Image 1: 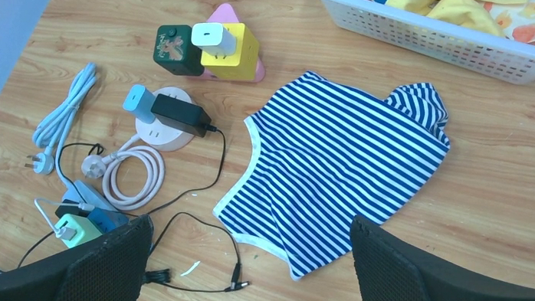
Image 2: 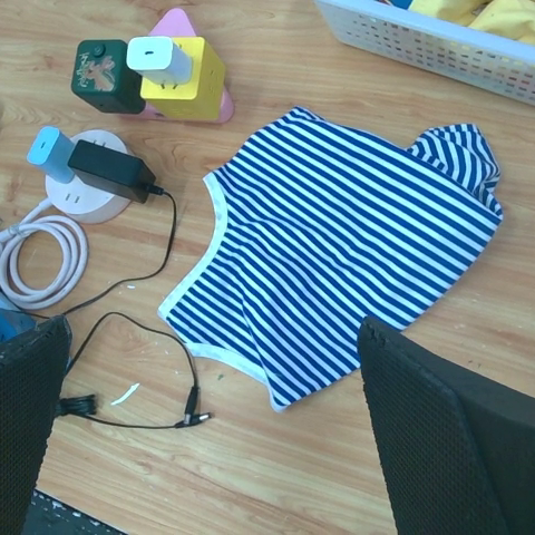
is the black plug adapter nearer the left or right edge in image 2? left
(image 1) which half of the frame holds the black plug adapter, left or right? left
